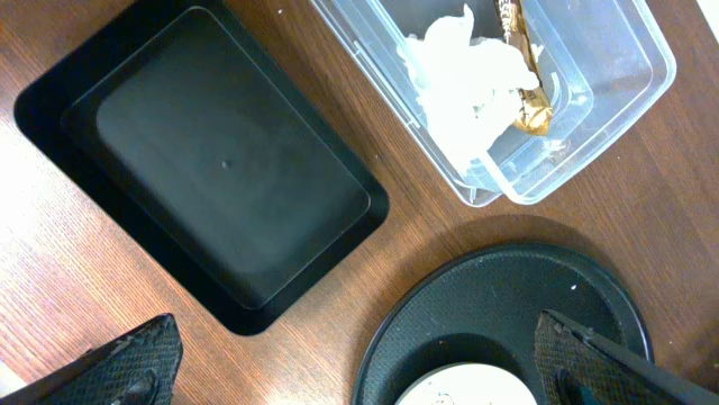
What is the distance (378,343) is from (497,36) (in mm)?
340

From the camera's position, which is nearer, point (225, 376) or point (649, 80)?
point (649, 80)

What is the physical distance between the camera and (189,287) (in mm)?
319

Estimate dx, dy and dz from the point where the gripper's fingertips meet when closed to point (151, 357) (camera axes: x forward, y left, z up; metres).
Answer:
(-0.013, 0.047, -0.001)

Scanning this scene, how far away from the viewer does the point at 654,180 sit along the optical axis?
431mm

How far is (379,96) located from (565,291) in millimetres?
306

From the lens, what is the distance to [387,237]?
380 millimetres

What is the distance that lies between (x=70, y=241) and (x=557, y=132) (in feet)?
1.627

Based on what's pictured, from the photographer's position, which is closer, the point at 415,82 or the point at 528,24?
the point at 415,82

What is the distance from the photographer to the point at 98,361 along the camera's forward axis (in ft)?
0.223

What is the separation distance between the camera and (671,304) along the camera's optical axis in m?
0.449

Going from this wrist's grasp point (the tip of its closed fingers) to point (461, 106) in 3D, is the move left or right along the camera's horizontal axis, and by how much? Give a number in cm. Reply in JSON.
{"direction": "right", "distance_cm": 9.1}

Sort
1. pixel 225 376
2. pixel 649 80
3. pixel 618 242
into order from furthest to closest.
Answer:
1. pixel 618 242
2. pixel 225 376
3. pixel 649 80

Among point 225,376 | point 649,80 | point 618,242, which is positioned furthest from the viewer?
point 618,242

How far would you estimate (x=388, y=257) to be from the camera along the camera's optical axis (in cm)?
38.1

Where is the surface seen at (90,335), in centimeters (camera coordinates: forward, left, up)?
(33.7, 25.3, -12.3)

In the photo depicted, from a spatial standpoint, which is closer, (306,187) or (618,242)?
(306,187)

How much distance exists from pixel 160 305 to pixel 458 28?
1.282 feet

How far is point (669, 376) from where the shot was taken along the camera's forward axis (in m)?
0.062

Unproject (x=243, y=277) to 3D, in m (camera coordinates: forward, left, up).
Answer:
(0.356, 0.115, -0.072)

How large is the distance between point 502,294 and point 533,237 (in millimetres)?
72

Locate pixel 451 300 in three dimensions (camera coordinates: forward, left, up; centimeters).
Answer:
(39.3, -9.7, -10.5)

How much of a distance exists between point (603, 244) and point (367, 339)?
29.7cm

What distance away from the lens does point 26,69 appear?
1.016 ft

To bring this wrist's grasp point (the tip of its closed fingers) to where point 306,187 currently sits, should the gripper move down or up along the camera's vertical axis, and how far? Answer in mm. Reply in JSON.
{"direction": "up", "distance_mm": 50}

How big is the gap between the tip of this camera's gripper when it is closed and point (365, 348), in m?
0.313

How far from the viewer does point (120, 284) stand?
1.111 feet
